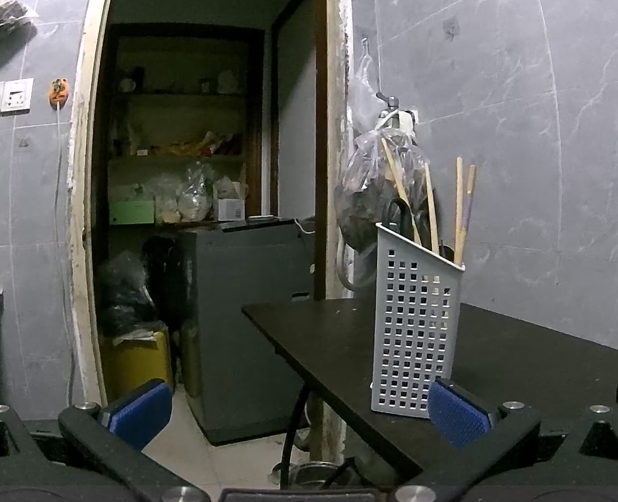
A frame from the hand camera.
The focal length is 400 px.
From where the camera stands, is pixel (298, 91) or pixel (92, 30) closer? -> pixel (92, 30)
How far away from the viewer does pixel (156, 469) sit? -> 2.6 in
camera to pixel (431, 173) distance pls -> 39.9 in
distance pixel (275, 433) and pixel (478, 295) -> 43.1 in
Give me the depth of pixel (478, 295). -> 33.9 in
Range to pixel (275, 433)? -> 60.8 in
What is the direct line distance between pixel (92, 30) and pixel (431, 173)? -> 40.6 in
